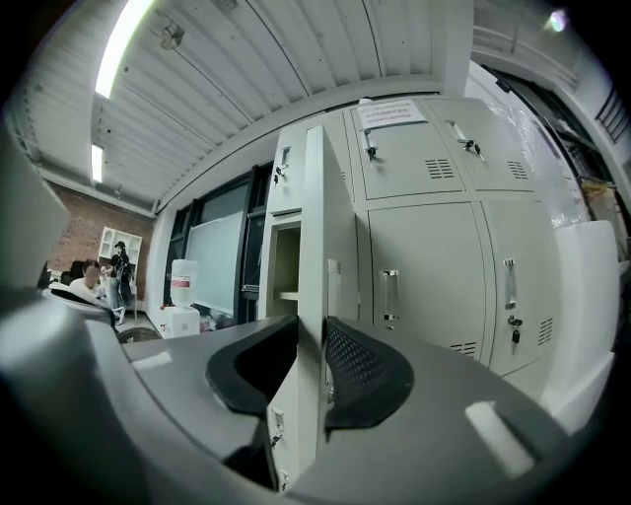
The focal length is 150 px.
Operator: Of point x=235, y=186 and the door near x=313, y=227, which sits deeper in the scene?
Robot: Point x=235, y=186
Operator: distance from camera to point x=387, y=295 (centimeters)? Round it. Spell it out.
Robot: Thirty centimetres
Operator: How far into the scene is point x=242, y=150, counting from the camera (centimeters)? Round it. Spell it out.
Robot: One hundred fifty-one centimetres
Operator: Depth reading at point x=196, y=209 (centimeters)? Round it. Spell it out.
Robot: Two hundred forty centimetres
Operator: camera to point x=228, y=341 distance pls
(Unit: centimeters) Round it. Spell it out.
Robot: Six centimetres
